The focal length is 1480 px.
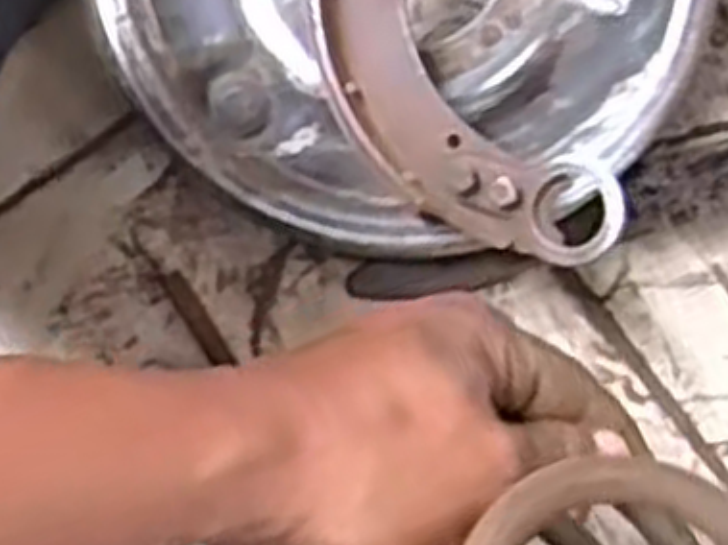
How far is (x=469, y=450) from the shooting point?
374 millimetres

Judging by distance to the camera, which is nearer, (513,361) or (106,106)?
(513,361)

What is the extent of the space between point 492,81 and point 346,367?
11.86 inches

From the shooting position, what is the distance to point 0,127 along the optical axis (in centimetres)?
66.9

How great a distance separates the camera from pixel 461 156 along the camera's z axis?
60.4cm

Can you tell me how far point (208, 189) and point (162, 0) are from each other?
0.09 m

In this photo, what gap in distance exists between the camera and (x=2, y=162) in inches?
26.30

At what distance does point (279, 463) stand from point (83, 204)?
0.34 m

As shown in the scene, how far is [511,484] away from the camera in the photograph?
1.233 feet

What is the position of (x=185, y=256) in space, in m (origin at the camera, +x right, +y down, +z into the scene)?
(-0.081, -0.007, 0.670)

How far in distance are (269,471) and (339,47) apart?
0.30m

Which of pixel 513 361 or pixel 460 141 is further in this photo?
pixel 460 141

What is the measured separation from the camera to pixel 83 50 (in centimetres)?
67.4

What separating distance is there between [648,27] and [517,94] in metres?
0.06

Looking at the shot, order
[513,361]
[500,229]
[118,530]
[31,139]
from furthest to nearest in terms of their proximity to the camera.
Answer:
[31,139] → [500,229] → [513,361] → [118,530]

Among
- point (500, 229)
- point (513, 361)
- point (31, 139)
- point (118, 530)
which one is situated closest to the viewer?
point (118, 530)

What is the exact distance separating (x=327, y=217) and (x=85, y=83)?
0.14m

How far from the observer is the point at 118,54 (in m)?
0.64

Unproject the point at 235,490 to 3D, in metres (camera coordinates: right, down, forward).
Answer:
(-0.030, 0.051, 0.351)

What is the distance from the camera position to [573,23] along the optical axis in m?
0.65

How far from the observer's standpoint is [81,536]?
335mm

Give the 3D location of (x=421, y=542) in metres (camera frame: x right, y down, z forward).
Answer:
(0.014, 0.067, 0.373)
